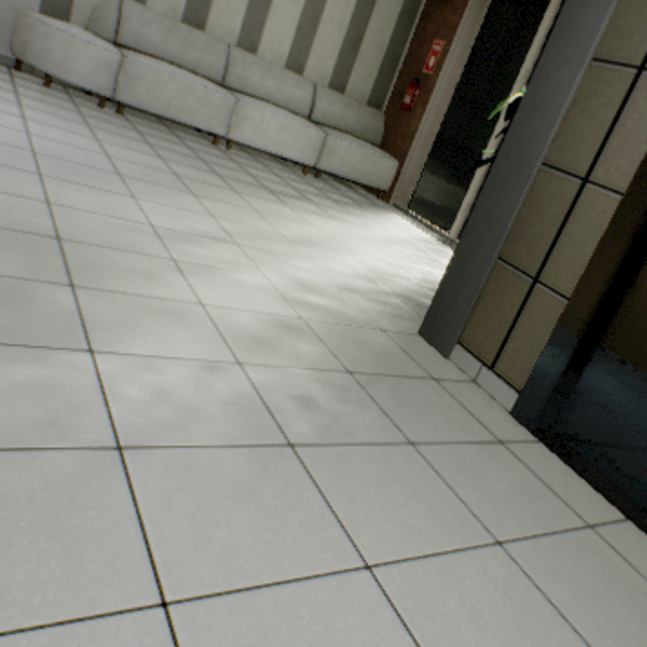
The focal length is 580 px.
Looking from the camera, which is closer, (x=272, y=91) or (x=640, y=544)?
(x=640, y=544)

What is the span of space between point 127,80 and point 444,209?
153 inches

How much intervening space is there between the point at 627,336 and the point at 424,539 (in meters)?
1.37

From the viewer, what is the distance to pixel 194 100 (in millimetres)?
6671

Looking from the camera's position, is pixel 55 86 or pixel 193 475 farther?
pixel 55 86

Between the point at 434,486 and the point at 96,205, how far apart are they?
248cm

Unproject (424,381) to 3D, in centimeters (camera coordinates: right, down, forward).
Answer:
(49, 28, 268)

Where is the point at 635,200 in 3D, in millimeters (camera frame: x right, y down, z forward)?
(1292, -507, 2242)

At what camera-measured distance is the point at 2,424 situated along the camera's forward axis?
1.53m

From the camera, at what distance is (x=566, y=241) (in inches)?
100.0

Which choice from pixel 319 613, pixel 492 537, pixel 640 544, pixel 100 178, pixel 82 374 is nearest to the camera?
pixel 319 613

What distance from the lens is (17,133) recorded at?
4216 millimetres

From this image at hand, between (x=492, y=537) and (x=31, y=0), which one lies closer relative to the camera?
(x=492, y=537)

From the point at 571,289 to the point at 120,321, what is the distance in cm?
187

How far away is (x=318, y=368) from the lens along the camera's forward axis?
2.42 metres

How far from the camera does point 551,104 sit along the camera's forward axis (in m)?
2.67

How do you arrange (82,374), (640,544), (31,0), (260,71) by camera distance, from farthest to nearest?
(260,71)
(31,0)
(640,544)
(82,374)

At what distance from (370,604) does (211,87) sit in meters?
6.42

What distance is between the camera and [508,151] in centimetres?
287

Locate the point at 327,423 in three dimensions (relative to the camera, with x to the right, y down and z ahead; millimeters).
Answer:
(27, 350, 2037)

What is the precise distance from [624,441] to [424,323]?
1277mm

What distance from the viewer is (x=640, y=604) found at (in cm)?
164

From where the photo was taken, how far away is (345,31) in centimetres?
785
